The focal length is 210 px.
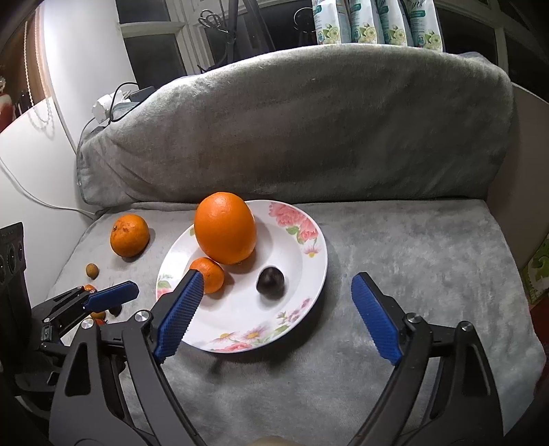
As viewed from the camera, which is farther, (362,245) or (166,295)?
(362,245)

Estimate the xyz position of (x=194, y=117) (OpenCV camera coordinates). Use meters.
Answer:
(-0.099, -0.120, 0.223)

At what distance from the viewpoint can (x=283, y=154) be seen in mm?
240

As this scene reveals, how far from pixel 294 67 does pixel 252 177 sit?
14.7cm

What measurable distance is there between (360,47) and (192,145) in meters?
0.23

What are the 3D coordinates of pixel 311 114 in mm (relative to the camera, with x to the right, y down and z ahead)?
(37, -108, 202)

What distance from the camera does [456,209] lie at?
0.653 ft

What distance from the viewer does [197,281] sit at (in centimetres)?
10.6

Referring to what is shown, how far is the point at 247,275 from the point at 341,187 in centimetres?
15.4

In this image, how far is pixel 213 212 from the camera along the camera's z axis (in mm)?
198

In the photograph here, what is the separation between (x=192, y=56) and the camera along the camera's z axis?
2.462ft

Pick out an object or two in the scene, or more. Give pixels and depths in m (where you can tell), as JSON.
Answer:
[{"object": "small mandarin", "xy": [209, 274], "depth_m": 0.187}, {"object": "tangerine", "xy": [129, 235], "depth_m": 0.260}, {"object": "longan", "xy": [92, 270]}, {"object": "cardboard wall", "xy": [528, 165]}, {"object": "grey cushion", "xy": [302, 127], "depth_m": 0.214}, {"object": "white floral plate", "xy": [240, 319], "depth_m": 0.171}]

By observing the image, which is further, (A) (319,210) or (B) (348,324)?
(A) (319,210)

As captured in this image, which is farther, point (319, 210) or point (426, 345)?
point (319, 210)

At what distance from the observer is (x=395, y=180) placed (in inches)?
8.92

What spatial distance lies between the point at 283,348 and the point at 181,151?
10.34 inches

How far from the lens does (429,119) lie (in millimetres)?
167

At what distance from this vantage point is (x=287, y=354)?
5.70 inches
